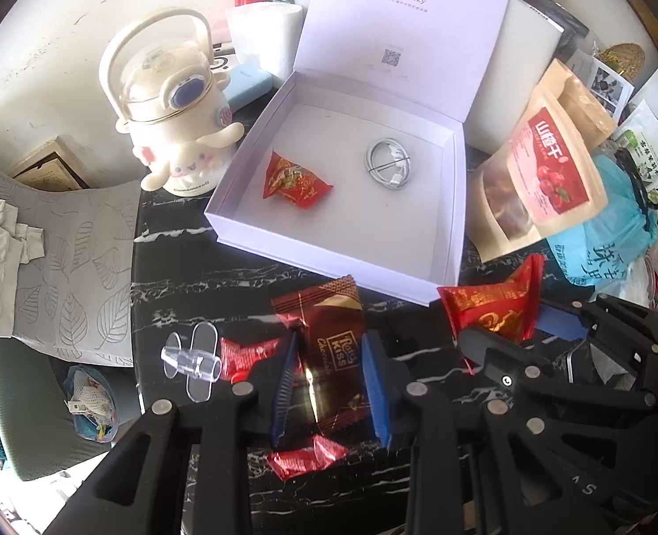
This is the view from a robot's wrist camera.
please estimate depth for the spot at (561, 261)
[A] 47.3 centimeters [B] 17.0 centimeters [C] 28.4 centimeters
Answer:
[C] 28.4 centimeters
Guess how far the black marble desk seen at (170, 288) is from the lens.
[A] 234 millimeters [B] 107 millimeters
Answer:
[A] 234 millimeters
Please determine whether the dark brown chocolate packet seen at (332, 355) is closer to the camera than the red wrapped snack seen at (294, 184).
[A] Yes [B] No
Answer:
[A] Yes
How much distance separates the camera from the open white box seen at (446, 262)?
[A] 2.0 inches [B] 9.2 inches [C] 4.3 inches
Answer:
[B] 9.2 inches
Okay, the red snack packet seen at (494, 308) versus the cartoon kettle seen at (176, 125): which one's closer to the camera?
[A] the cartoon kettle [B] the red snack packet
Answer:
[B] the red snack packet
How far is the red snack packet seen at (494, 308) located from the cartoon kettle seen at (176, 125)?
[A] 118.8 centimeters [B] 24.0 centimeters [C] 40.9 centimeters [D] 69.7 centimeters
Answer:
[B] 24.0 centimeters
